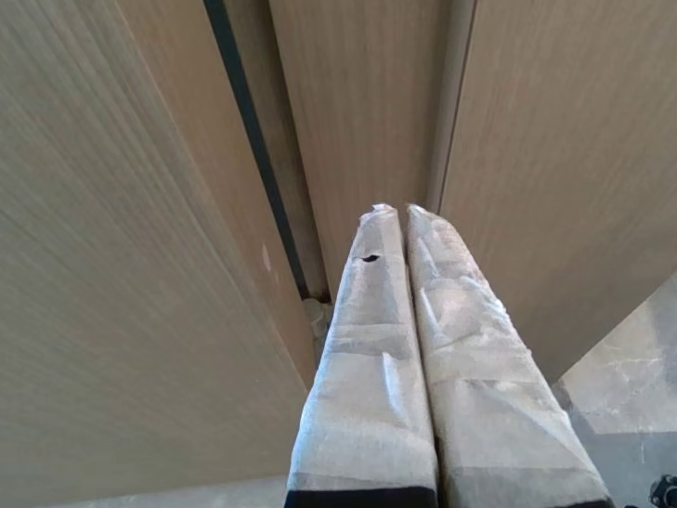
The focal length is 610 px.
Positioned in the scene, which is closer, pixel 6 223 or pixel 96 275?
pixel 6 223

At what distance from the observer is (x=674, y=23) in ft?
0.622

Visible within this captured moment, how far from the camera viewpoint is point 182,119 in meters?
0.144

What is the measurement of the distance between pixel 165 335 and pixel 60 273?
0.243ft

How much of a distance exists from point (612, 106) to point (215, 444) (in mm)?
415

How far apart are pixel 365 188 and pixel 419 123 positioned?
0.050 meters

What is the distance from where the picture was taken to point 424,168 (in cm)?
26.6

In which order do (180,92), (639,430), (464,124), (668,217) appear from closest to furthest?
(180,92), (464,124), (668,217), (639,430)

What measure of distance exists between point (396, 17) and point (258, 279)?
10.6 centimetres

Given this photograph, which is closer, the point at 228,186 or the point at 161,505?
the point at 228,186

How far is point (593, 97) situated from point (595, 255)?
0.168 m

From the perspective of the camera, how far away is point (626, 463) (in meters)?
0.697

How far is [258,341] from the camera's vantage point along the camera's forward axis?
0.938 feet

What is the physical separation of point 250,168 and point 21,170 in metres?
0.096

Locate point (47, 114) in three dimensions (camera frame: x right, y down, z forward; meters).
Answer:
(-0.061, -0.029, 0.128)

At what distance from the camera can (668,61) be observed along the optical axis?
0.676ft

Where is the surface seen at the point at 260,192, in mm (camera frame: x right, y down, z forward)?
(-32, -25, 250)

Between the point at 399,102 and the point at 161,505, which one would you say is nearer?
the point at 399,102

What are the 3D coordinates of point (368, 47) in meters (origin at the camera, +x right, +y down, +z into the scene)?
(0.010, -0.068, 0.200)

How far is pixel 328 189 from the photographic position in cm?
28.0

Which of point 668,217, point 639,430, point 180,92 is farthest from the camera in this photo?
point 639,430

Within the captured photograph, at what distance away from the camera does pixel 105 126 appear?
0.135m

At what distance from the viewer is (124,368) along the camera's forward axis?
289mm
